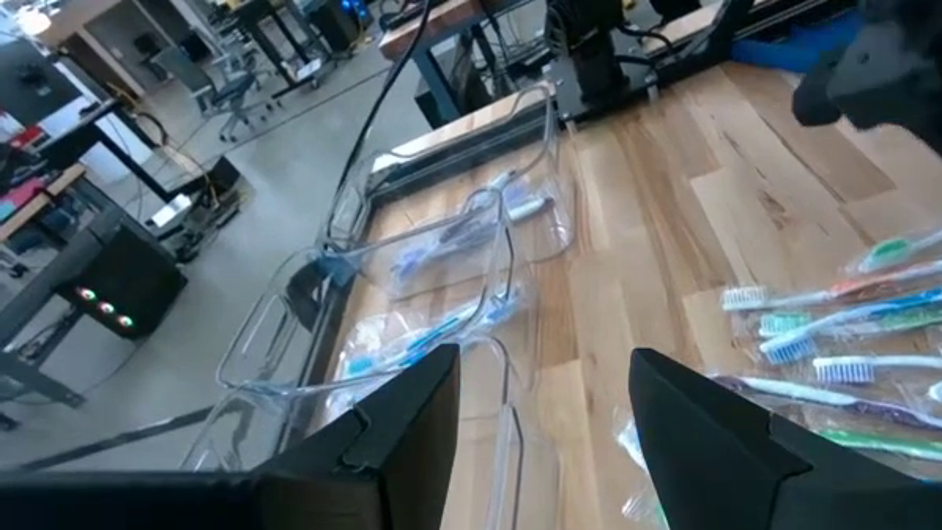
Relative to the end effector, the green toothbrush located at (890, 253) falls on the right.
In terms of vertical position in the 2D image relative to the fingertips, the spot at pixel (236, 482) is further down.
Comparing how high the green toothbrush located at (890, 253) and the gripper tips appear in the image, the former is higher.
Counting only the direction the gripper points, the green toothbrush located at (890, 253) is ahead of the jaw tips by 0.222 metres.
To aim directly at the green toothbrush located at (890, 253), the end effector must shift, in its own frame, down.
